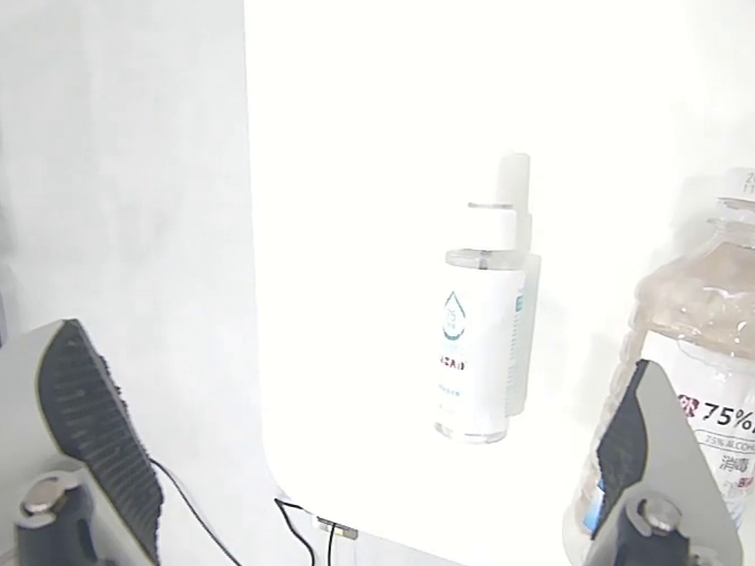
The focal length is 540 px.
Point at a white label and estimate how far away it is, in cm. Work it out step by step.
Position in the image: (480, 299)
Opposite edges: (473, 435), (484, 269)
Size in the image = √((484 - 473)² + (435 - 269)²) = 166 px
Physical size ≈ 8.1 cm
Distance = focal length · physical size / size in the image = 540 · 8.1 / 166 = 26.3 cm
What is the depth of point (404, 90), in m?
0.277
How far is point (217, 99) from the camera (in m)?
1.089
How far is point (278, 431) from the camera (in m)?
0.375
